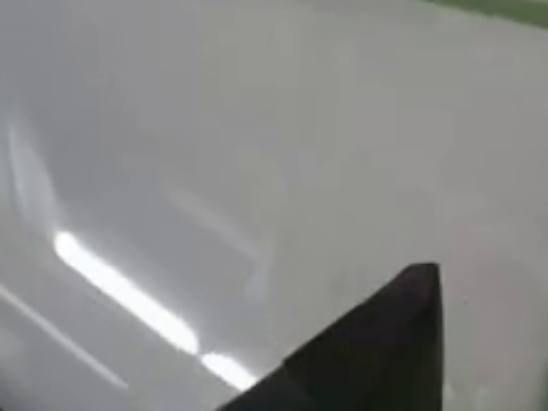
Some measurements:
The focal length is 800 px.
Query: Work out how far the surface at <65, 190> is from the camera's viewpoint. (Unit: centimetres)
Result: Approximately 30.5 cm.
Query: Tell me the distance between the camera and the surface at <84, 276>. (Unit: centimetres)
Result: Approximately 32.9 cm.
Query: Depth estimate for the surface at <347, 109>, please. (Unit: centimetres)
Result: Approximately 18.7 cm.
Query: Please give distance of the surface at <409, 299> from the surface at <406, 350>. (Unit: centimetres)
Result: Approximately 1.4 cm.
Query: Camera-to-surface at <264, 40> range? (Unit: centimetres)
Result: Approximately 19.7 cm.
Query: What's the depth to the surface at <409, 299>? (Unit: centimetres)
Result: Approximately 9.3 cm.
Query: Could you estimate how far the surface at <406, 350> is from the camera? (Unit: centimetres)
Result: Approximately 7.9 cm.
Query: Please tell me the depth of the surface at <288, 247> as seen from the camera. (Unit: centimetres)
Result: Approximately 23.1 cm.
